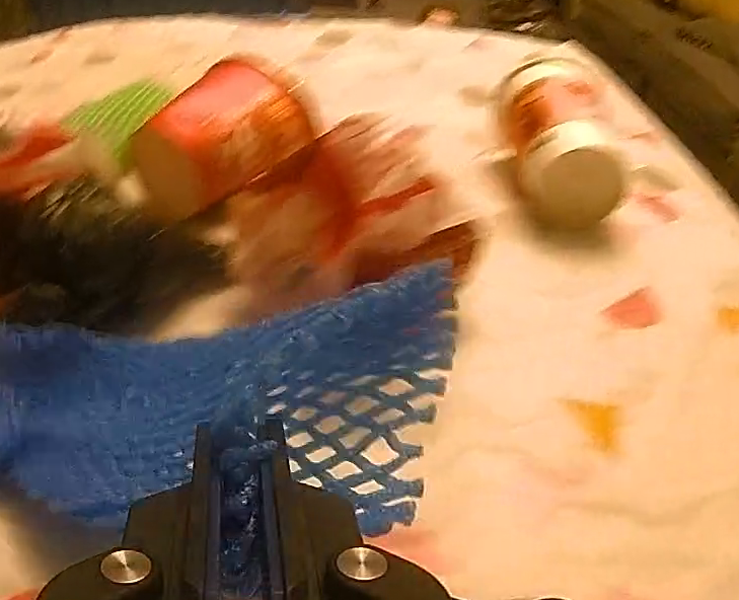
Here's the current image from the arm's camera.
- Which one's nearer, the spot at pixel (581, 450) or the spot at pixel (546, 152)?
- the spot at pixel (581, 450)
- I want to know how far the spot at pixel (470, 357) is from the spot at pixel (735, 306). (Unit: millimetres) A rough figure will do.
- 153 millimeters
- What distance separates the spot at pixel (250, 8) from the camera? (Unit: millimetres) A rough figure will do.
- 2931 millimeters
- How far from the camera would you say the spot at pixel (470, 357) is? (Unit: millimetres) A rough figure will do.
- 236 millimeters
